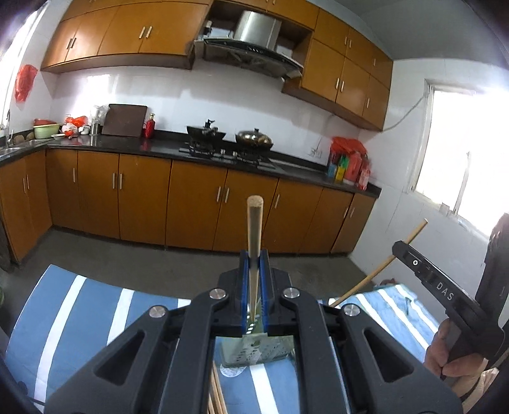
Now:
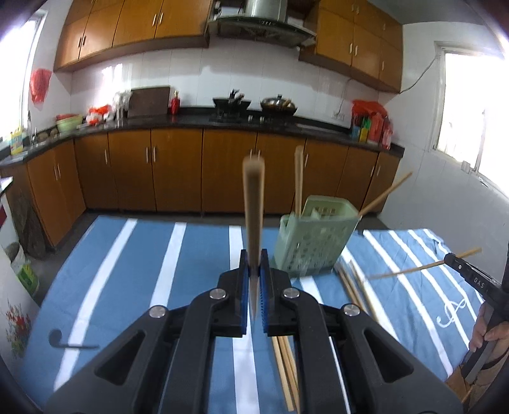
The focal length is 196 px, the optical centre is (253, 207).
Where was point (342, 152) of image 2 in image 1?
[316, 193]
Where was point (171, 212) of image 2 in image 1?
[135, 242]
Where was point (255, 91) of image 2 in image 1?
[232, 122]
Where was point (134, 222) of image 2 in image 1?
[83, 279]
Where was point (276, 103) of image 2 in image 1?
[251, 137]
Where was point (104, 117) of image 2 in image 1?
[79, 130]
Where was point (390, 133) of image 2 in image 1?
[368, 173]
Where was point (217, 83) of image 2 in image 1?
[195, 109]
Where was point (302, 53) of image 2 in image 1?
[286, 85]
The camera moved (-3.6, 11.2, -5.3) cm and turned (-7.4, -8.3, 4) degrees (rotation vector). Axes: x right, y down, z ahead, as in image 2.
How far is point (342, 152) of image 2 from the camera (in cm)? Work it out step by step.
In image 1: (316, 193)
Lens distortion: too large to triangulate
Depth ≈ 147.4 cm
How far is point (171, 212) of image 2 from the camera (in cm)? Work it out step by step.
In image 1: (135, 242)
Lens distortion: too large to triangulate
Depth ≈ 158.3 cm
